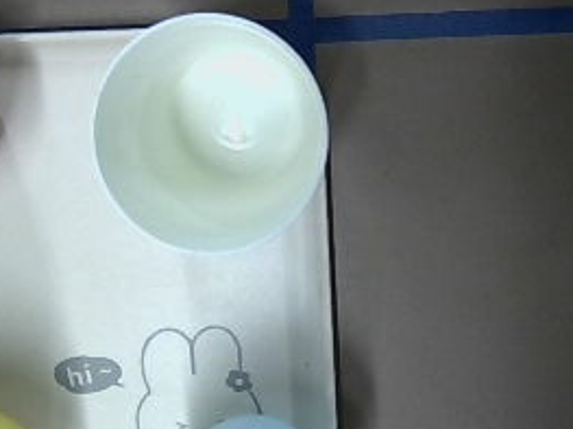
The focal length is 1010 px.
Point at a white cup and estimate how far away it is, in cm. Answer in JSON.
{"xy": [212, 136], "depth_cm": 40.1}
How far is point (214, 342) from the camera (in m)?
0.417
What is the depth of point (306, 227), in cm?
40.5
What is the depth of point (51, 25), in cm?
39.7
